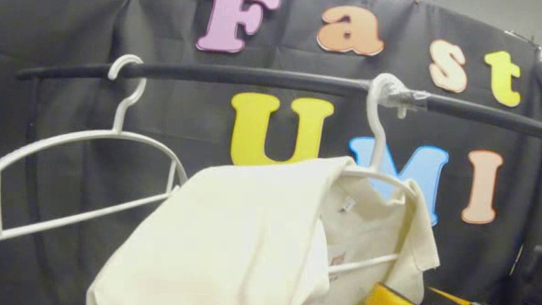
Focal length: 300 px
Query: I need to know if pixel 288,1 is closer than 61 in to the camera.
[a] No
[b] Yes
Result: [b]
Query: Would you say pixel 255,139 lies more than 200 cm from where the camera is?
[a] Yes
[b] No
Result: [b]
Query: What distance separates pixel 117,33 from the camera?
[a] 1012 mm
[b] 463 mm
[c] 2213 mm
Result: [a]
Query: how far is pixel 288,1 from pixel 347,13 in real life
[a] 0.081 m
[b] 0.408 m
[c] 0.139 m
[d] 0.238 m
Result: [d]
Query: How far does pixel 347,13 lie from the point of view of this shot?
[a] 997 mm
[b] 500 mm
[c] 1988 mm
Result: [a]
